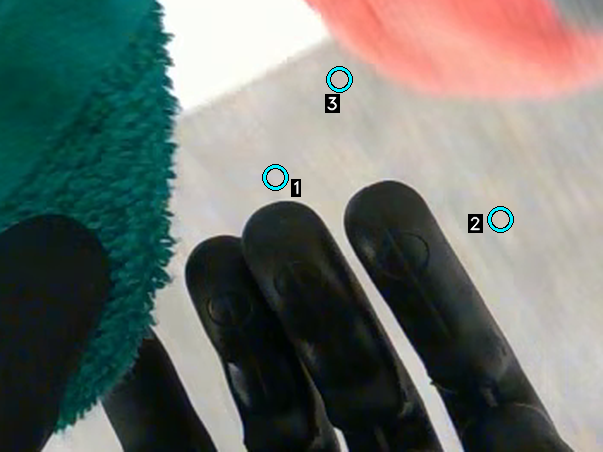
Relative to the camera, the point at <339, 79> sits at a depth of 606 mm.
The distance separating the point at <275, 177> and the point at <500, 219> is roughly 191 mm.
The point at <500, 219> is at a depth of 573 mm.
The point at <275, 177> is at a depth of 608 mm.
